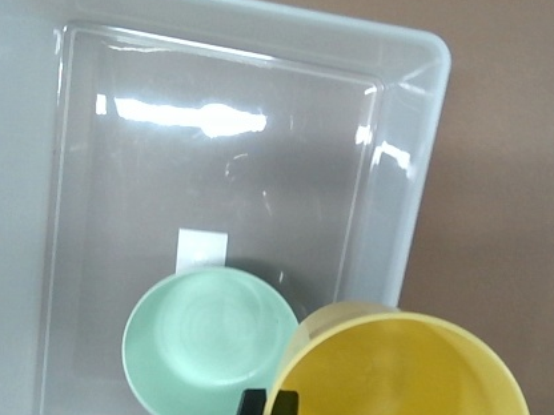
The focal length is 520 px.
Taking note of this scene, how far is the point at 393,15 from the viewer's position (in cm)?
36.3

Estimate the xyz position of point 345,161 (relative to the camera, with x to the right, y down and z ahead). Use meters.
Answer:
(0.050, -0.033, 0.374)

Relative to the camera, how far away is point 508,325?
0.39 meters

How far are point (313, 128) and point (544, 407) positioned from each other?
0.965 feet

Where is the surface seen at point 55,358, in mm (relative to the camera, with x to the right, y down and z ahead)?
(-168, 114, 389)

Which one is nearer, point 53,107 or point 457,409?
point 457,409

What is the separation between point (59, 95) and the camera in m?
0.36

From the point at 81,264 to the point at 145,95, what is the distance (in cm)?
13.0

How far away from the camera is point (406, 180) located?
29.2cm

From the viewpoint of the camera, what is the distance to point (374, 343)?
0.21 metres

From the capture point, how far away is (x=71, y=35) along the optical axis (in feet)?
1.18

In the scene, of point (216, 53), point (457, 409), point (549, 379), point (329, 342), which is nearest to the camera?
point (457, 409)

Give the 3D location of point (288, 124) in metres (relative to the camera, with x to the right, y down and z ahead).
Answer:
(0.008, -0.058, 0.370)

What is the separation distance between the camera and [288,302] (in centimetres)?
38.6

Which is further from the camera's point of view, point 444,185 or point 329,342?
point 444,185

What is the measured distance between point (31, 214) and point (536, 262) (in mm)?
368

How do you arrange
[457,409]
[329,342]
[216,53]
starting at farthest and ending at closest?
[216,53], [329,342], [457,409]

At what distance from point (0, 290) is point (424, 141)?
0.27 meters

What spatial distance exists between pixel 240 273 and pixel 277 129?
0.11 meters

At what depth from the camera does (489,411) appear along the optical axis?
0.17m

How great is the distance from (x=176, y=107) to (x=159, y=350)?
17.7 centimetres

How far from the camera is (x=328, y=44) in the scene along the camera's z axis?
30.8 centimetres
